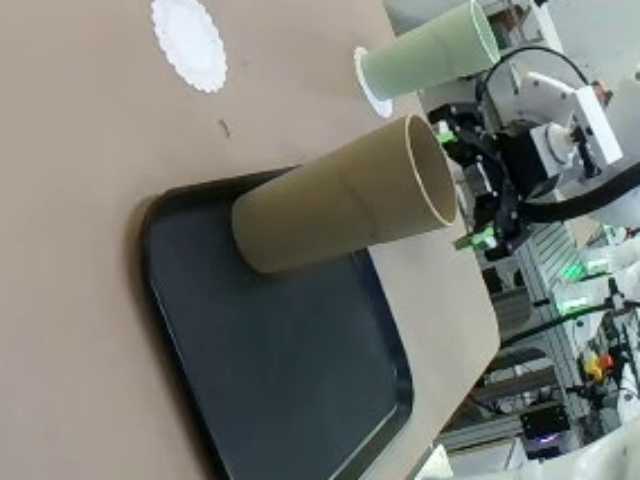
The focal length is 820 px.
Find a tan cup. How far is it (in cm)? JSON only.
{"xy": [381, 190], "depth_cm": 55.1}
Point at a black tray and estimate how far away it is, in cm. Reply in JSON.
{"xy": [291, 359], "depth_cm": 64.1}
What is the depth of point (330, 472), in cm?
64.5
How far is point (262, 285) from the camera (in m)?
0.634
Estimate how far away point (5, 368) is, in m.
0.379
